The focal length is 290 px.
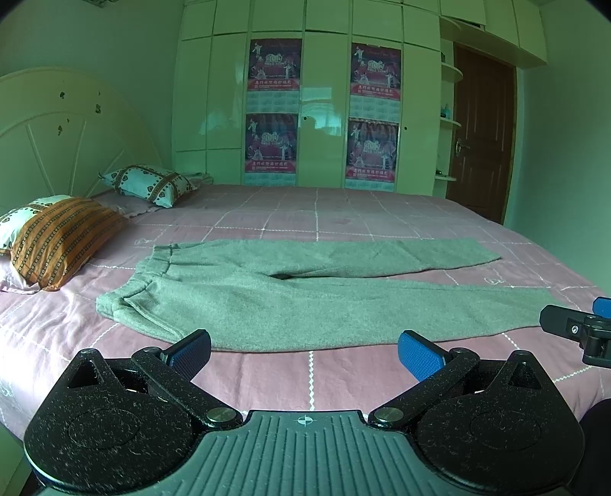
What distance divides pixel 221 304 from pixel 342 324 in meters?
0.19

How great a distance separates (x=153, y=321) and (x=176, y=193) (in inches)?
35.95

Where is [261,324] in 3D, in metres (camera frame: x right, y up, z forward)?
(-0.059, -0.082, 0.396)

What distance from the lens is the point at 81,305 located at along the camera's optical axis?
15.22 inches

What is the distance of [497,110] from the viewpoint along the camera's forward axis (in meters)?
2.27

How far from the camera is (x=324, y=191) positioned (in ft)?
4.85

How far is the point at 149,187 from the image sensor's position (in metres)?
1.01

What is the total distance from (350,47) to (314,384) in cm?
229.4

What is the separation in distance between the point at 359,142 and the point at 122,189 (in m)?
1.69

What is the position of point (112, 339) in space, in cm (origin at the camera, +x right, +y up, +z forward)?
(-26.6, -10.2, 32.5)

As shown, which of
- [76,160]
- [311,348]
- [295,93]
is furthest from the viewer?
[295,93]

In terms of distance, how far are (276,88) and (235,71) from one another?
1.150 ft

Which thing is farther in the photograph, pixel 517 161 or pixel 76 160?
pixel 517 161

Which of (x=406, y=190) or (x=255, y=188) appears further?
(x=406, y=190)

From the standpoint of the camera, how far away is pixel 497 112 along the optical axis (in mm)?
2275

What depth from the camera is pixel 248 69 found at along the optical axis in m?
1.76

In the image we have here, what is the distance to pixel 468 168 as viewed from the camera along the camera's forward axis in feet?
8.45

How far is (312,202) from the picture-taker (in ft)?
4.01

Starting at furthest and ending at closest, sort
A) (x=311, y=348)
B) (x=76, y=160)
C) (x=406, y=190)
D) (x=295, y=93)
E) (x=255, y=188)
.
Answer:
(x=406, y=190) → (x=295, y=93) → (x=255, y=188) → (x=76, y=160) → (x=311, y=348)

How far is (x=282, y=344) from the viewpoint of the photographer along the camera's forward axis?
0.35 meters

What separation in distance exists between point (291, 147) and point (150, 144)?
103.4cm

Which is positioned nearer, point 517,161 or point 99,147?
point 99,147

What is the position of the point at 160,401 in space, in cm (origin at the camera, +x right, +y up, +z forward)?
(-3.7, -3.5, 6.1)
